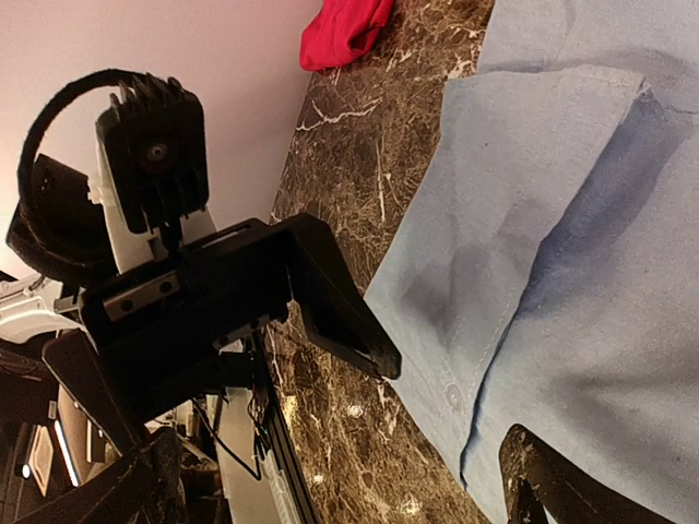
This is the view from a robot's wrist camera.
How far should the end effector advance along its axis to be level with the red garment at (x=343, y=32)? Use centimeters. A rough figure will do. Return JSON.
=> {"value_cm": 40}
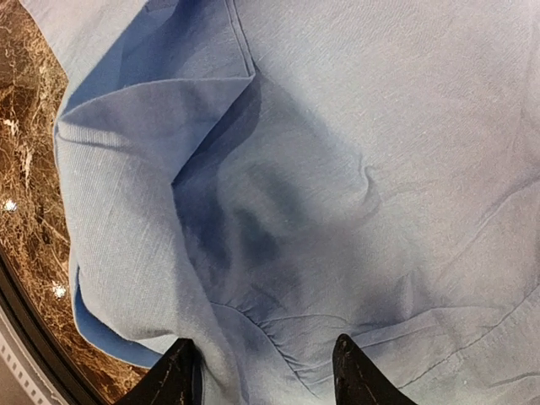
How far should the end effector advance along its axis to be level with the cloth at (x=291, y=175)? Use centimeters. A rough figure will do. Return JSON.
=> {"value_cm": 5}
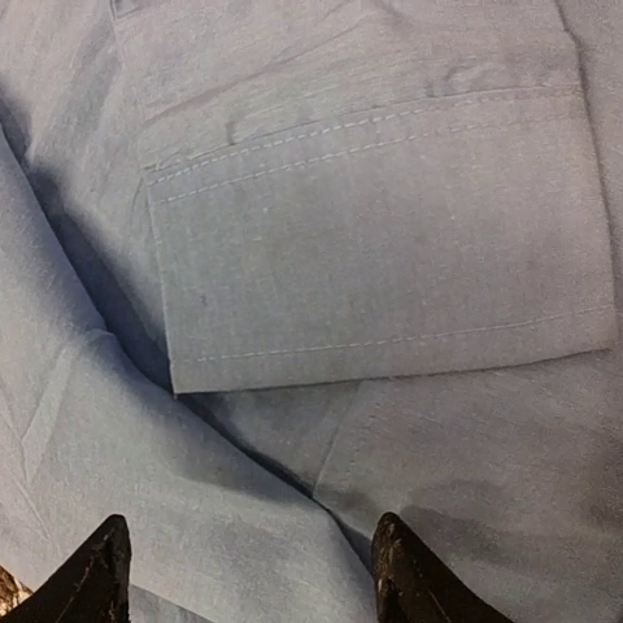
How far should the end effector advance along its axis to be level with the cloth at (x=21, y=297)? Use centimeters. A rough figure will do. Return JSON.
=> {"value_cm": 6}
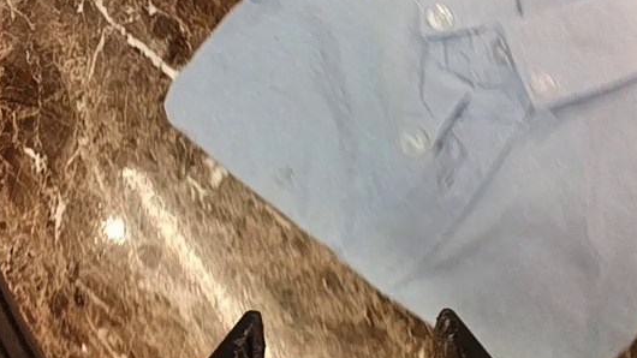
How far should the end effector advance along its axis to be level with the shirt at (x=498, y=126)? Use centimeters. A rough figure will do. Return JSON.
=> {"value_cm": 10}
